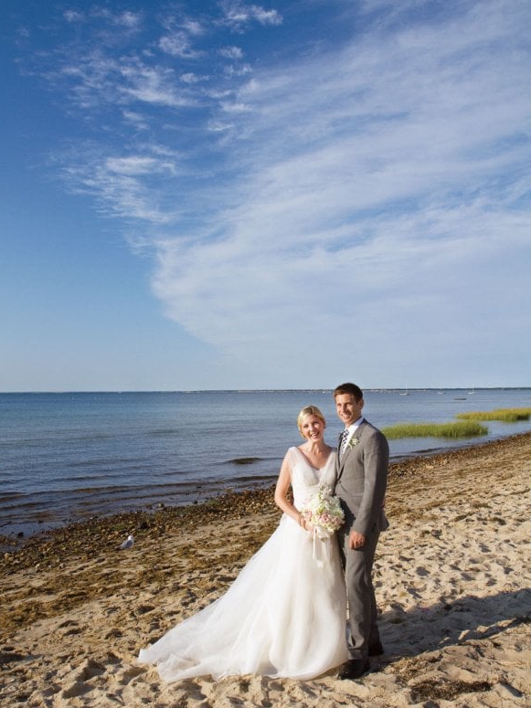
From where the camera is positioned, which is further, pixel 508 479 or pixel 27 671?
pixel 508 479

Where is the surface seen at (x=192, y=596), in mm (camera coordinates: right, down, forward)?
(-949, 3151, 7187)

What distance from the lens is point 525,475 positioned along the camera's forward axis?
16656 millimetres

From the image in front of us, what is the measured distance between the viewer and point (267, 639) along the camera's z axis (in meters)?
4.75

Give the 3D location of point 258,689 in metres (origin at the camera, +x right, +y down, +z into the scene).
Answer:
(-0.06, 2.66, 4.39)

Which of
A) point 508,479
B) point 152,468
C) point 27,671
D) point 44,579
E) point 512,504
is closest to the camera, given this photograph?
point 27,671

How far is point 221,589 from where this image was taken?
741 cm

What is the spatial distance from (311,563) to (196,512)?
10326mm

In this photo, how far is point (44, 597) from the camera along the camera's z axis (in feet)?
26.0

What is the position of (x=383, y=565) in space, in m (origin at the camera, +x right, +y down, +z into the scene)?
(1.65, 2.96, 7.74)

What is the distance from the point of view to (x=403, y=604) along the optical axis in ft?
20.4

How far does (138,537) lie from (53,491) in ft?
24.5

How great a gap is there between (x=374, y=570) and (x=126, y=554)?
4940 mm

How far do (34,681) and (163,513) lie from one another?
9539 mm

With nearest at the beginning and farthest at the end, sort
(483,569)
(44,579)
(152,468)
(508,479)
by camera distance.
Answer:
(483,569)
(44,579)
(508,479)
(152,468)

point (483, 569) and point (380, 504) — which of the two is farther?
point (483, 569)

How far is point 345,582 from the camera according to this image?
477 cm

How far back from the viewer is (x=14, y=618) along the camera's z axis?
704cm

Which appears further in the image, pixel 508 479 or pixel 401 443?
pixel 401 443

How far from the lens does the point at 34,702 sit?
15.0ft

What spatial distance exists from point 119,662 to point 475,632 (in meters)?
3.40

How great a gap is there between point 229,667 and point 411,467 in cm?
1898

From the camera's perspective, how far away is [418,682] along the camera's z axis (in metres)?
4.32
